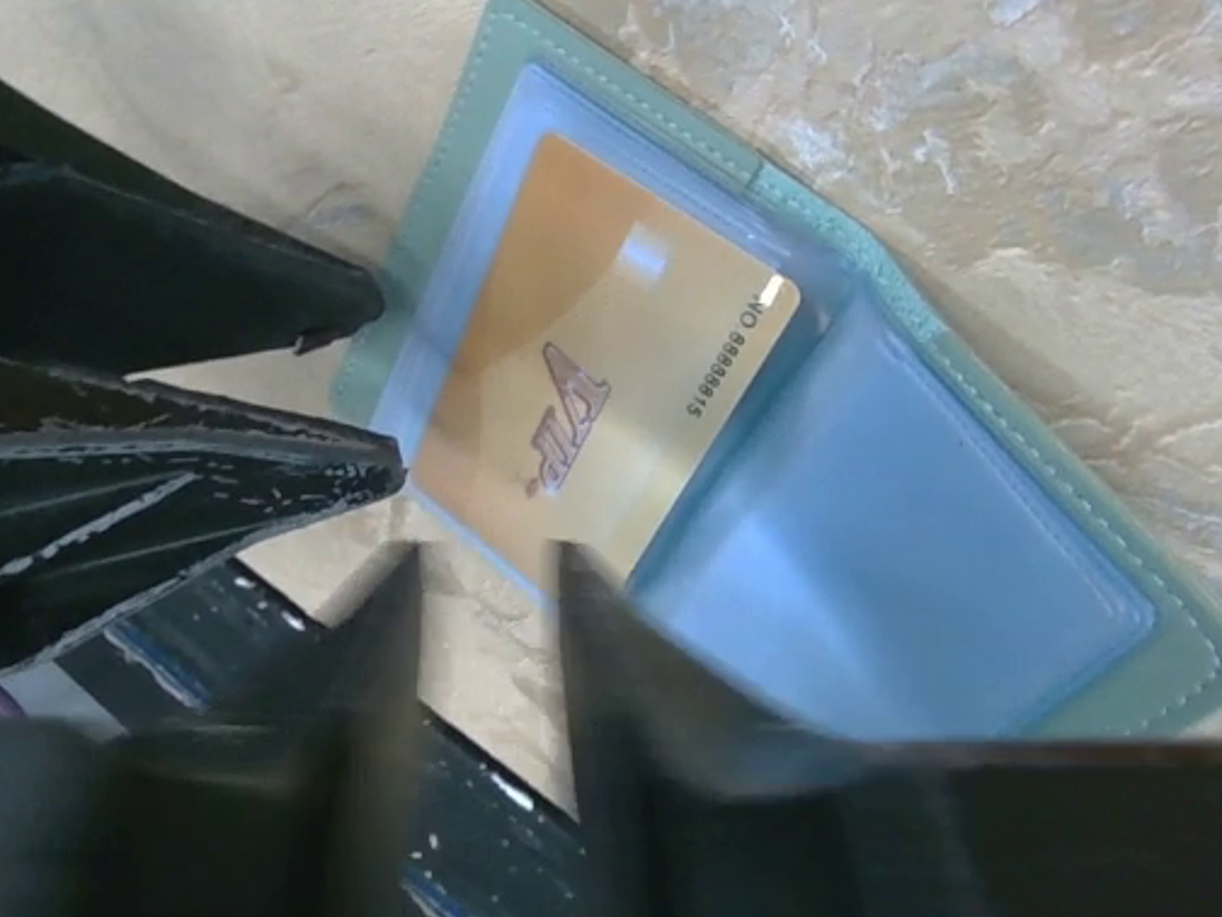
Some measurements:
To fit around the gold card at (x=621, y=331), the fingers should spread 2.1 inches.
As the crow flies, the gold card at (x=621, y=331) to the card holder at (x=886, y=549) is 2.3 inches.
